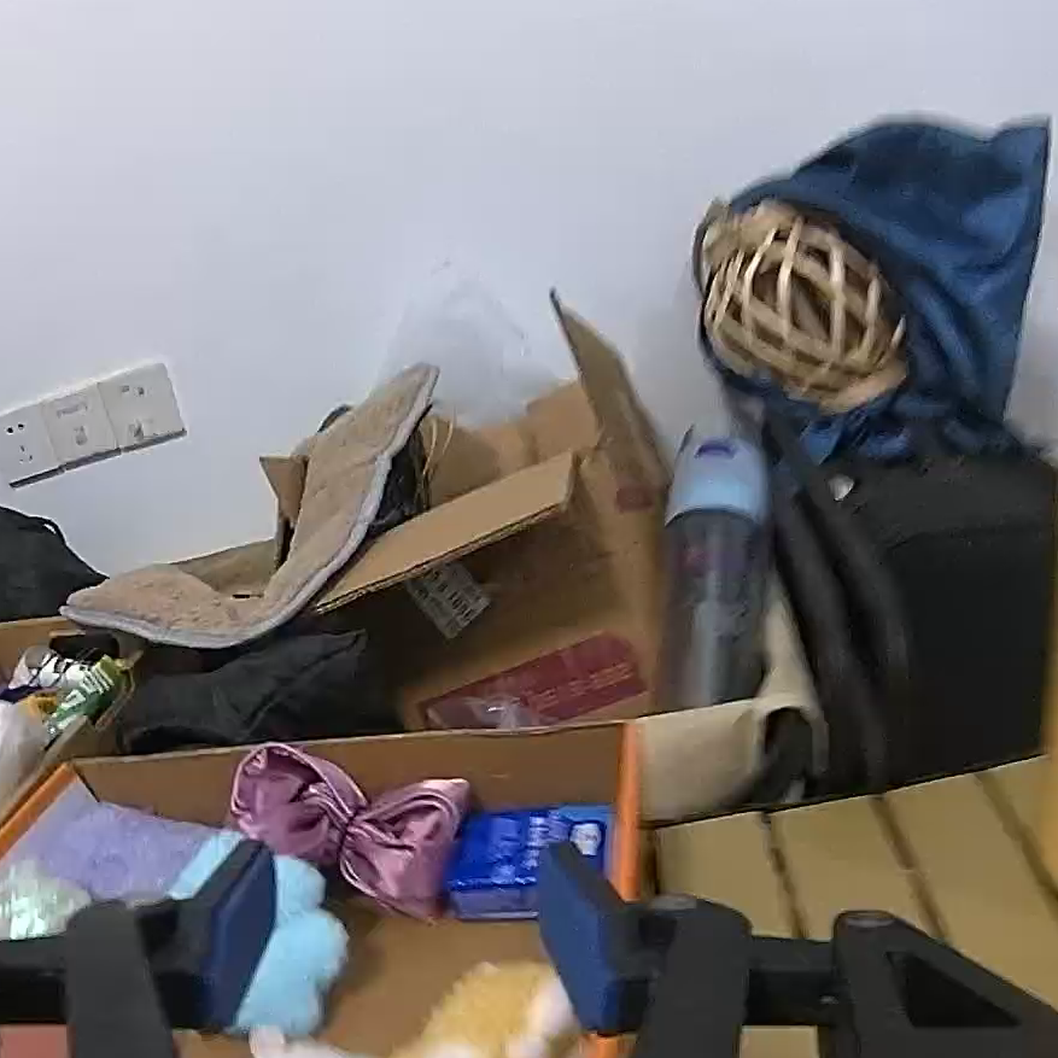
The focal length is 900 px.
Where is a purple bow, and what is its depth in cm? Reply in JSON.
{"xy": [293, 800], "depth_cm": 41.6}
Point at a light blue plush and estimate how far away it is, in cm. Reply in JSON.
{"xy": [307, 952], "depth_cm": 35.8}
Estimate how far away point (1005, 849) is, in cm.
33.2
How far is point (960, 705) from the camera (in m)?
0.533
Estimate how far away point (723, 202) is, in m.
0.702
